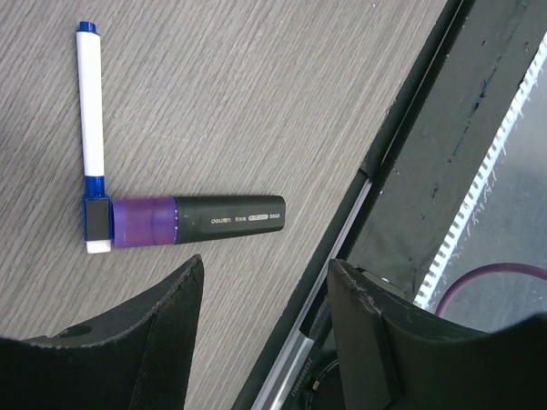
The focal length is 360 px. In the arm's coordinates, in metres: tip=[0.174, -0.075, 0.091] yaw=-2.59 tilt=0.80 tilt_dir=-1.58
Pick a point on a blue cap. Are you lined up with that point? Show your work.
Blue cap: at (86, 26)
Spot straight below the gripper: (213, 228)
Offset right in the picture: about -0.056 m
Offset up in the picture: about 0.102 m
Picture right, in the arm's axes = (cos(yaw), sin(yaw)) = (cos(-2.59), sin(-2.59)) = (-0.852, -0.524)
Picture up, in the arm's axes = (-sin(yaw), cos(yaw)) = (0.524, -0.852)
Move = offset right * picture right + offset up * picture up = -0.056 * (-0.852, -0.524) + 0.102 * (0.524, -0.852) = (0.101, -0.058) m
Goal = tip + move = (0.174, -0.075) + (0.101, -0.058) = (0.275, -0.133) m
Length of the move = sqrt(0.101^2 + (-0.058)^2) = 0.116 m
Lined up (within 0.02 m)? 0.116 >= 0.02, so no
